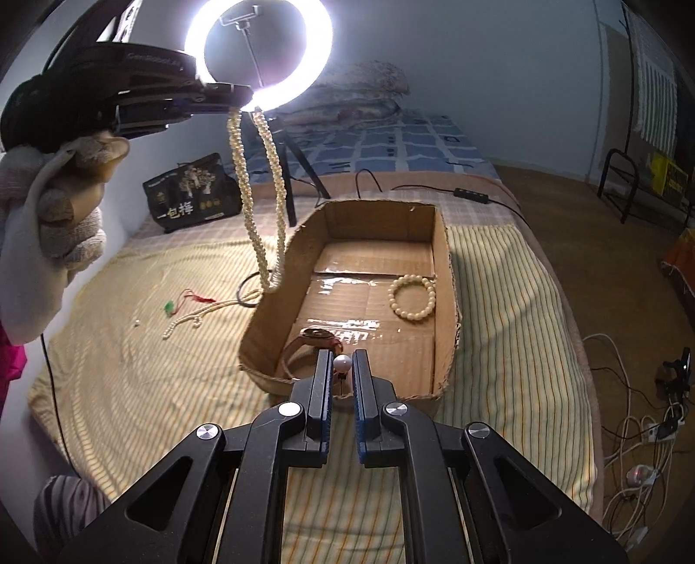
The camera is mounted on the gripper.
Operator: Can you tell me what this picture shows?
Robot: A gripper reaches toward a cardboard box holding a few pieces of jewellery on a striped cloth, while a gloved hand holds another device with a beaded necklace hanging from it.
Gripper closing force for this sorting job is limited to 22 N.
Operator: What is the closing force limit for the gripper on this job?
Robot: 22 N
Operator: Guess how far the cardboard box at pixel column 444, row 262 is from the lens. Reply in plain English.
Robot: From the viewpoint of this photo, the cardboard box at pixel column 444, row 262 is 268 mm away.
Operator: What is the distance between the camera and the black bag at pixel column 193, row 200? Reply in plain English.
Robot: The distance between the lens and the black bag at pixel column 193, row 200 is 513 mm.
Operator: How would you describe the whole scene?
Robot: A bedroom has been set up as a workspace, with a striped cloth spread out under an open box and some jewellery, and a bright light on a stand behind it. A dark gripper comes in from the bottom, and a gloved hand at the left holds a second device with beads dangling from it. A bed with blue bedding is in the background, and cables lie on the floor to the right.
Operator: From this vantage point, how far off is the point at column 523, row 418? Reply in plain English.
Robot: The camera depth at the point at column 523, row 418 is 182 mm.
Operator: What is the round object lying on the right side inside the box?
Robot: A cream beaded bracelet
